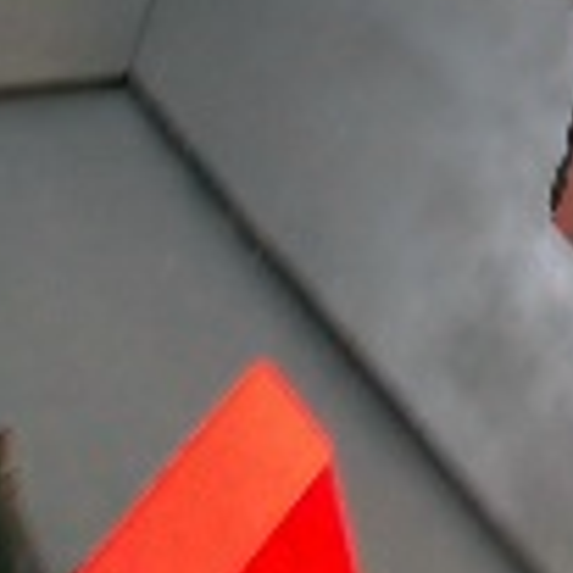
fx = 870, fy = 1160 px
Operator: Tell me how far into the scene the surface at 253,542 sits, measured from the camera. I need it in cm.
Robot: 18.8
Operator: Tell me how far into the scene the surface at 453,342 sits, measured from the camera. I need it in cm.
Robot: 42.2
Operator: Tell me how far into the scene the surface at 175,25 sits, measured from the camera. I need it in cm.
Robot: 51.1
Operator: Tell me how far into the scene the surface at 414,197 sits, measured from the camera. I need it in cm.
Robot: 44.8
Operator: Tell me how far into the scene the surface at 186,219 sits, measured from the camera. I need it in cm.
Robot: 45.8
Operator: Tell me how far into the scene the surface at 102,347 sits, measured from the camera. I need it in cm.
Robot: 37.6
